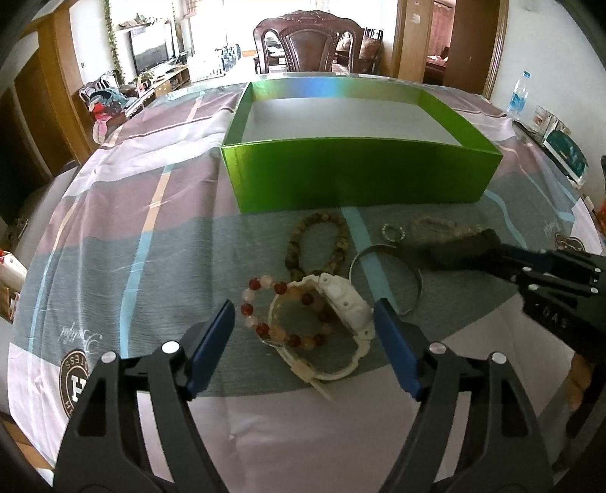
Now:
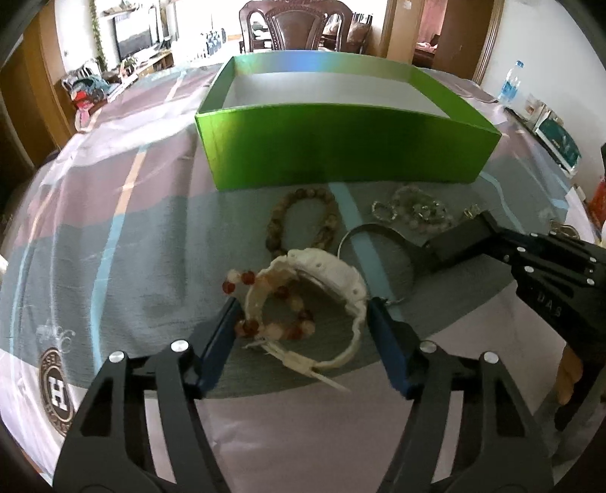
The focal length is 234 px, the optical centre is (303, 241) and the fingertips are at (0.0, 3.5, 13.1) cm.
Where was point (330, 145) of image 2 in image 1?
[344, 174]
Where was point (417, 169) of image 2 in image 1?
[425, 192]
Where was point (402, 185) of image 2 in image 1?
[411, 208]
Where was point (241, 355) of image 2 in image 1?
[261, 358]
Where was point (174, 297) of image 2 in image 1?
[203, 308]
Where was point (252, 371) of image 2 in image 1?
[271, 372]
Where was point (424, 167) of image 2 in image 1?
[432, 190]
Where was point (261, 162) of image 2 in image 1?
[281, 189]
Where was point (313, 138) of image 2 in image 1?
[329, 167]
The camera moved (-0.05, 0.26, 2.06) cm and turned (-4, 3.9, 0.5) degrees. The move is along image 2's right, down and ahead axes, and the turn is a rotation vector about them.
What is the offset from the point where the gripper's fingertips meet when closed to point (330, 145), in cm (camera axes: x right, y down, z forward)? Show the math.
Same point in image 1: (344, 174)
Lens distortion: too large to triangulate
Depth by eye ≈ 16.0 cm
Right of the camera ≈ 1.9 cm
Down from the camera ≈ -7.0 cm
Offset = (right, down, depth) - fingertips = (1.9, -7.0, 16.0) - (0.0, 3.5, 13.1) = (1.9, -10.5, 2.9) cm
Would the fingertips close on that exact spot? no
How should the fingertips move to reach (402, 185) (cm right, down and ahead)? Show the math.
Same point in image 1: (411, 208)
Lens distortion: small
Corrected for the turn = (411, 208) rotated by (4, -3.9, -0.5) degrees = (393, 191)
Shift in x = 393 - 402 = -9 px, too small to triangulate
Depth by eye ≈ 20.0 cm
Right of the camera ≈ 9.3 cm
Down from the camera ≈ -5.2 cm
Offset = (right, down, depth) - fingertips = (9.3, -5.2, 20.0) - (0.0, 3.5, 13.1) = (9.3, -8.7, 6.9) cm
Would the fingertips close on that exact spot? no
